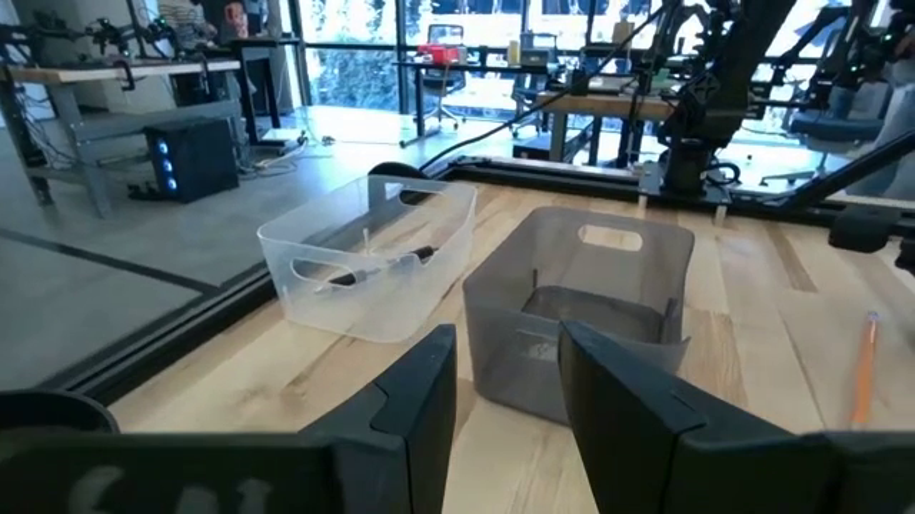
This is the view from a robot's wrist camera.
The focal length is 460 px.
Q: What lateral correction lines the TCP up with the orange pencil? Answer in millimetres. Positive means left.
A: -333
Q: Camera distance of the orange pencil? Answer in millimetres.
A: 388
